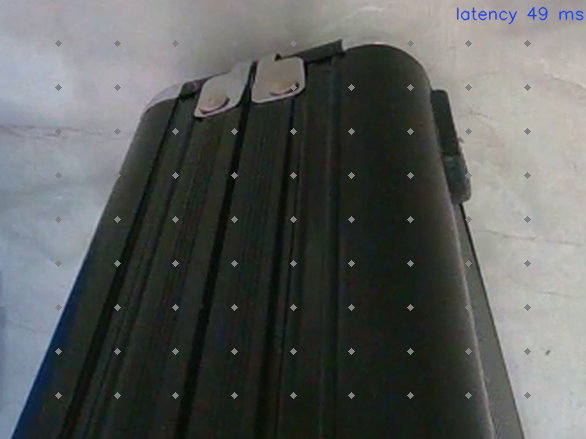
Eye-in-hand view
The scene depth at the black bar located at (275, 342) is 8.8 cm.
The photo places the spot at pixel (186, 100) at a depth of 14.7 cm.
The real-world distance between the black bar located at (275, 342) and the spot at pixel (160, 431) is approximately 1.7 cm.
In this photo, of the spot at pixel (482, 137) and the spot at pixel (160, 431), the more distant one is the spot at pixel (482, 137).
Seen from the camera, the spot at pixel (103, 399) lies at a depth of 9.1 cm.
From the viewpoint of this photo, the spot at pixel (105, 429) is 8.7 cm away.
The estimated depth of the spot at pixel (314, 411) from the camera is 7.9 cm.
